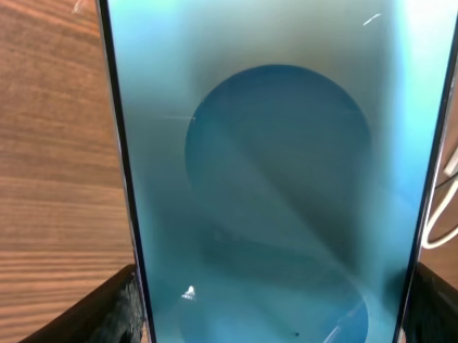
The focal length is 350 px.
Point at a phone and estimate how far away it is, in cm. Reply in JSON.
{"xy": [281, 61], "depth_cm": 7.1}
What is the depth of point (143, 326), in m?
0.084
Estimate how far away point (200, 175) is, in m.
0.081
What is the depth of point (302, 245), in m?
0.086
